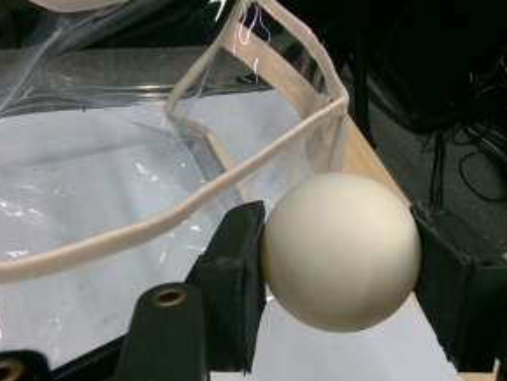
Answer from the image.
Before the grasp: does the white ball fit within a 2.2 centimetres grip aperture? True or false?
false
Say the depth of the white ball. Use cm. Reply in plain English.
Maybe 8.2 centimetres.
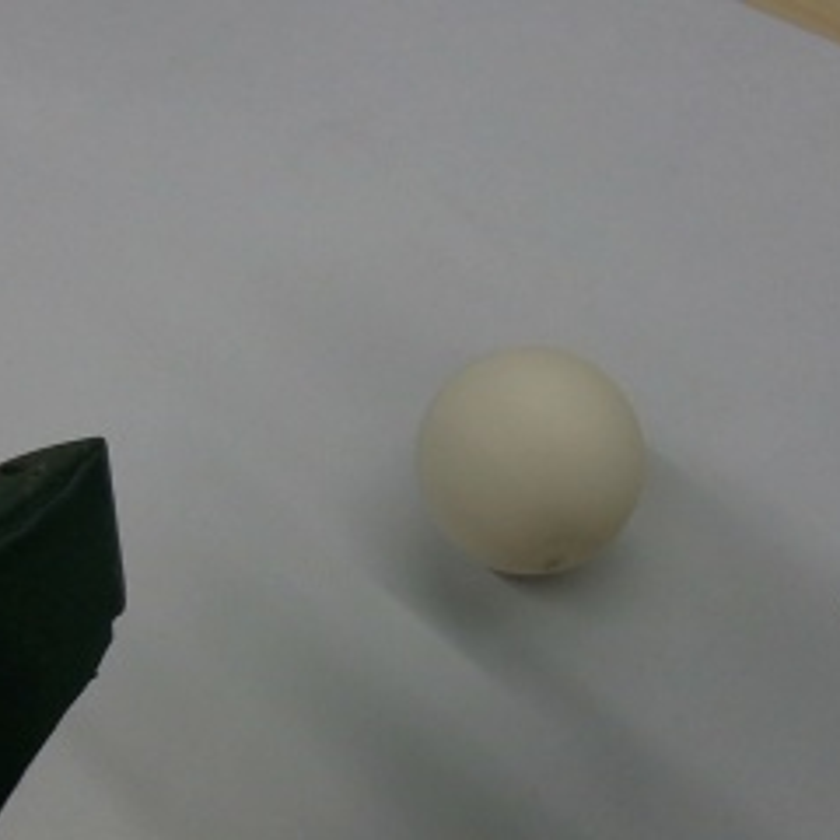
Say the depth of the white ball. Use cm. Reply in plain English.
Maybe 12.0 centimetres.
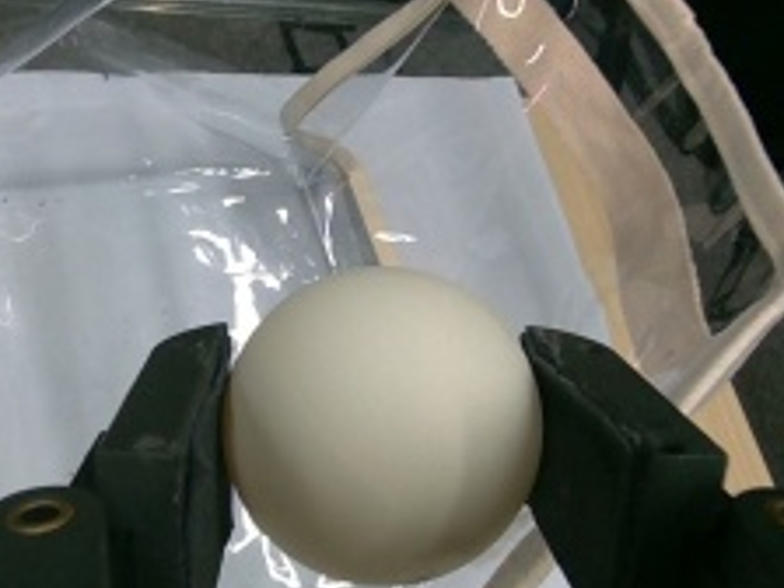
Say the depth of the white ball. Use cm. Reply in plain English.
Maybe 8.2 centimetres.
